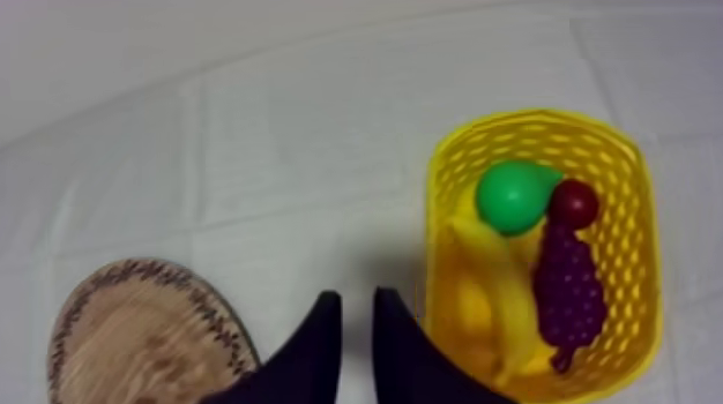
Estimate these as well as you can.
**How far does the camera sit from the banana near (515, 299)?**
14.6 inches

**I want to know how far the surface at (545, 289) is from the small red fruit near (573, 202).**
3.1 inches

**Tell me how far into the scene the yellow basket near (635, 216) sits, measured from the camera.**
12.6 inches

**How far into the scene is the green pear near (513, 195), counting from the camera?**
14.3 inches

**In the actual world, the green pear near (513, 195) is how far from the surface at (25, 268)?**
24.1 inches

